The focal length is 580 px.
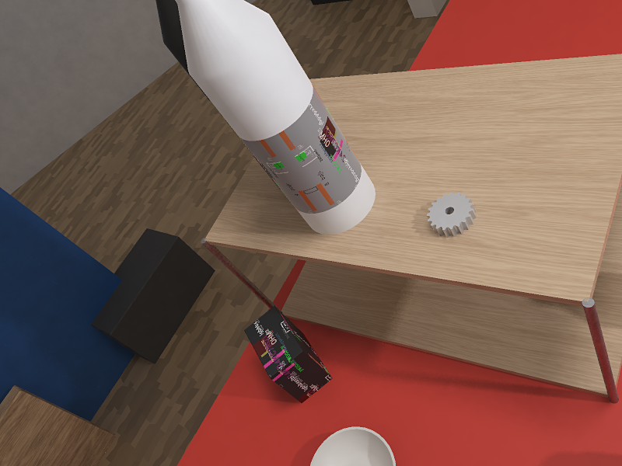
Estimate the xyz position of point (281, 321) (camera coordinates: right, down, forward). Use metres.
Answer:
(-0.039, 0.117, 0.766)

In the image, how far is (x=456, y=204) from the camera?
1.866 ft

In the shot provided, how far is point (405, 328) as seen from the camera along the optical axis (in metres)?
0.763

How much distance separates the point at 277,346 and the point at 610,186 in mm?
429

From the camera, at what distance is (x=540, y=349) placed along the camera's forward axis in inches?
26.11

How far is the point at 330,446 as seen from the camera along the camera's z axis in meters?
0.698

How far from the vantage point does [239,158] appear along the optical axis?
8.826ft

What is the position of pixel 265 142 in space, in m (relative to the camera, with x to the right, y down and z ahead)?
(-0.043, -0.085, 0.540)

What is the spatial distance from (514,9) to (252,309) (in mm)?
1363

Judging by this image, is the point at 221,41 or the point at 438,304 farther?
the point at 438,304

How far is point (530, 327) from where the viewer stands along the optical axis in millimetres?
684

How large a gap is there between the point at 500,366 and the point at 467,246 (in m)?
0.203

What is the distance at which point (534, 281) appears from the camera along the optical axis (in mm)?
496

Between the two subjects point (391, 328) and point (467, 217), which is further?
point (391, 328)

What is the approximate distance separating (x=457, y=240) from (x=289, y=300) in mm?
385

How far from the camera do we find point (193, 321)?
2187mm

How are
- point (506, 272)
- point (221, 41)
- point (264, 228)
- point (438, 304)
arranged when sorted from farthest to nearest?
point (438, 304) → point (264, 228) → point (506, 272) → point (221, 41)

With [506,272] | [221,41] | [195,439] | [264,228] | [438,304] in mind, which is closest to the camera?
[221,41]

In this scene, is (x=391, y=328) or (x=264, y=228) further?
(x=391, y=328)

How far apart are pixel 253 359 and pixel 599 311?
1.559ft

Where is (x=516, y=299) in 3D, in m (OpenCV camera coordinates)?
(0.255, 0.082, 0.713)

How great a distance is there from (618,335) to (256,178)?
0.472 meters

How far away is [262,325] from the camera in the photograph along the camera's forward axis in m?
0.778
